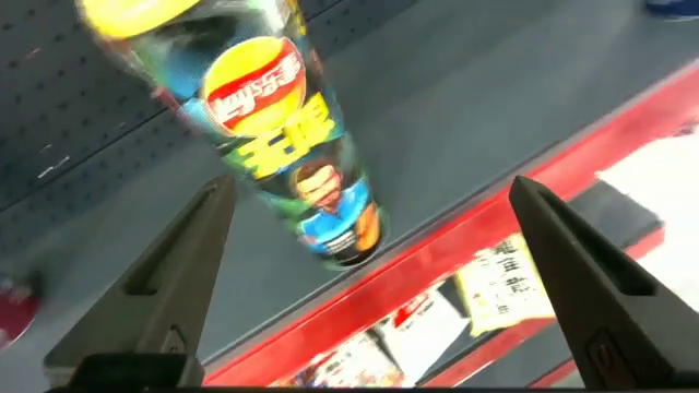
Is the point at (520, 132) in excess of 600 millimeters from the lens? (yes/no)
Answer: no
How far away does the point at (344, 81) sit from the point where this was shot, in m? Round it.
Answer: roughly 0.42 meters
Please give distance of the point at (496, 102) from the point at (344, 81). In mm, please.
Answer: roughly 181 millimeters
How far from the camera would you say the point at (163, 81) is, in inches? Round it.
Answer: roughly 6 inches
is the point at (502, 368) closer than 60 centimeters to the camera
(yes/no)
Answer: no
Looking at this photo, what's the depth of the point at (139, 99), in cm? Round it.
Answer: roughly 40 centimeters
